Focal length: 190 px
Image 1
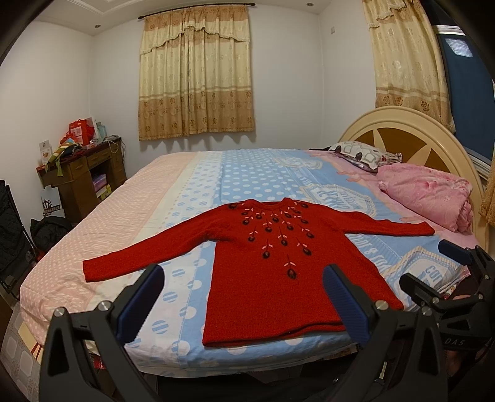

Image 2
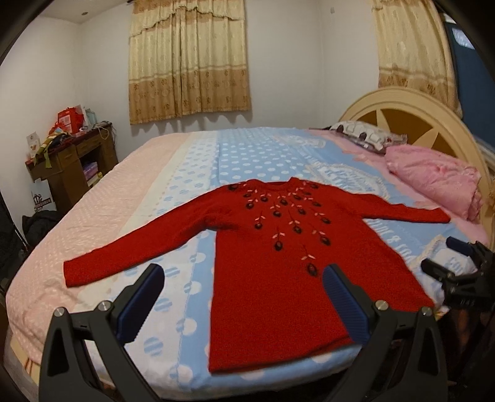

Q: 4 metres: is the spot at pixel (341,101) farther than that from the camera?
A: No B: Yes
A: A: No
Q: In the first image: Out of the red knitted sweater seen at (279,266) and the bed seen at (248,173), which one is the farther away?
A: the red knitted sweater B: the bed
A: B: the bed
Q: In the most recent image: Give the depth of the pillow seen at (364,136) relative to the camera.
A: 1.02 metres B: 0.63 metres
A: A: 1.02 metres
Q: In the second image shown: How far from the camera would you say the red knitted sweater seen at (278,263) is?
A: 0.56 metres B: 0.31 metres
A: B: 0.31 metres
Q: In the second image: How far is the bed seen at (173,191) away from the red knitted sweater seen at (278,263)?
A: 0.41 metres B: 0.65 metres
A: A: 0.41 metres
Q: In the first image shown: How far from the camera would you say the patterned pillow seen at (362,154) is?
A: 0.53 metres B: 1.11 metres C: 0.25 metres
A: B: 1.11 metres
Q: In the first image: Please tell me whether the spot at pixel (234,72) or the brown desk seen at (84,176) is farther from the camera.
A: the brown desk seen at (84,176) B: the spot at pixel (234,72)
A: B: the spot at pixel (234,72)
